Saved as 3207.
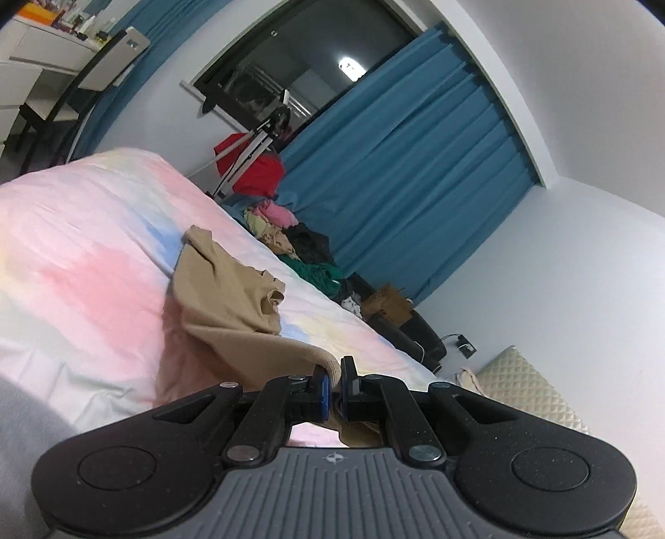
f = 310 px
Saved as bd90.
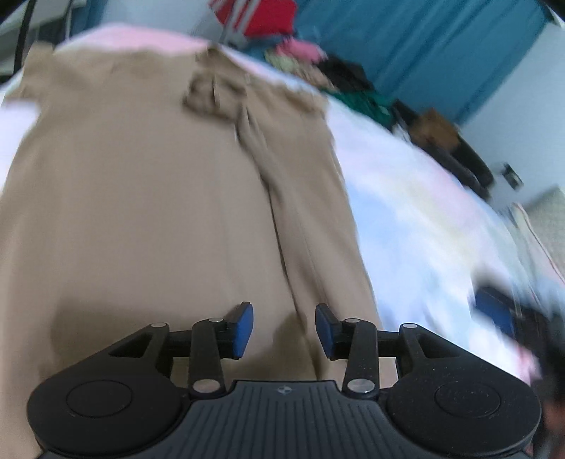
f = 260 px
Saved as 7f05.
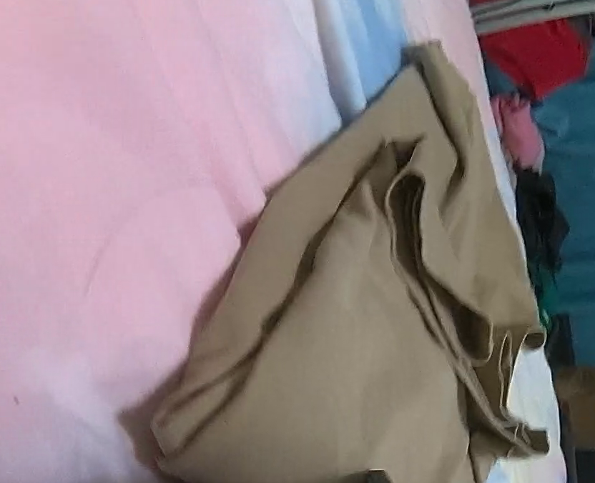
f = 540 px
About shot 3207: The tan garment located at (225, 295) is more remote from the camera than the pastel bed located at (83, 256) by 0.23 metres.
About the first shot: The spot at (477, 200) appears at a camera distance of 2.20 metres.
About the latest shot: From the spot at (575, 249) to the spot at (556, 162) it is 0.33 metres.
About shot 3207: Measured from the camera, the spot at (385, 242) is 2.19 metres away.
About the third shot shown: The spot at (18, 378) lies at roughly 0.09 metres from the camera.
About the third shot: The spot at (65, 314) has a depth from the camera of 0.10 metres.
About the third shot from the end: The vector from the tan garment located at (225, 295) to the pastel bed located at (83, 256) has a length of 0.27 metres.
